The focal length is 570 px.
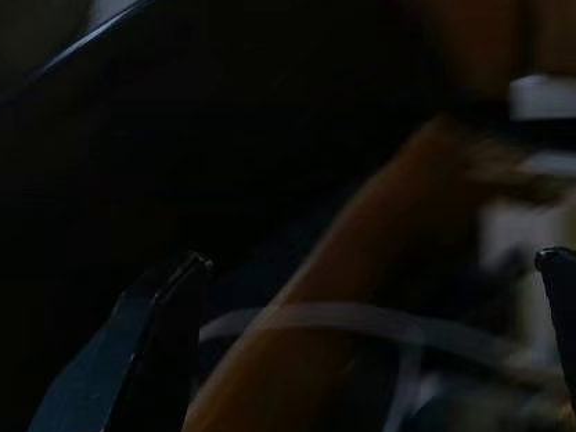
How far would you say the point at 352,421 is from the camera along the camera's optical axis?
0.347 meters

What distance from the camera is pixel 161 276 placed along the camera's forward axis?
0.096 m

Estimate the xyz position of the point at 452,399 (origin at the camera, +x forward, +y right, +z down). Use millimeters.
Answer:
(328, 96, 107)

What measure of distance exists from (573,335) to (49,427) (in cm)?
8.1

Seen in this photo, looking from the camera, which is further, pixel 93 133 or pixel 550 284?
pixel 93 133

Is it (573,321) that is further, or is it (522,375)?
(522,375)

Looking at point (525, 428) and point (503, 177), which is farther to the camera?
point (503, 177)

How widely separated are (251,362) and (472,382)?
14.1cm

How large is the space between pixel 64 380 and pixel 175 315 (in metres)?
0.019

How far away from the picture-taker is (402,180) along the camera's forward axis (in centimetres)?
43.9

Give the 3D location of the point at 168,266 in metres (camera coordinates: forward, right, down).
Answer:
(0.100, -0.020, 0.009)

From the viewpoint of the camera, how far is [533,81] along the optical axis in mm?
1005

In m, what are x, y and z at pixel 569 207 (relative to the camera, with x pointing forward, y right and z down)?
(0.371, 0.191, -0.006)

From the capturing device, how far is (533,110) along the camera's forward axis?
3.374 feet

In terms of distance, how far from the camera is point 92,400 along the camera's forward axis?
2.78 inches

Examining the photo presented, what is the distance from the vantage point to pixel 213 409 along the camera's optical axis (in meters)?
0.366

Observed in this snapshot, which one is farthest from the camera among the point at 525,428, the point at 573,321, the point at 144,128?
the point at 144,128

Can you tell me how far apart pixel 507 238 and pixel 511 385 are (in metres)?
0.129

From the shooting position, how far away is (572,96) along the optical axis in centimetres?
95.2

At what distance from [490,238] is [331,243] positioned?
125mm

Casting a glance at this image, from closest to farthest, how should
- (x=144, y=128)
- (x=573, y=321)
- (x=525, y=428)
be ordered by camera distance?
(x=573, y=321) → (x=525, y=428) → (x=144, y=128)

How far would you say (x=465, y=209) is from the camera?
1.445 feet

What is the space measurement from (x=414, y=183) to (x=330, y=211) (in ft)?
0.250
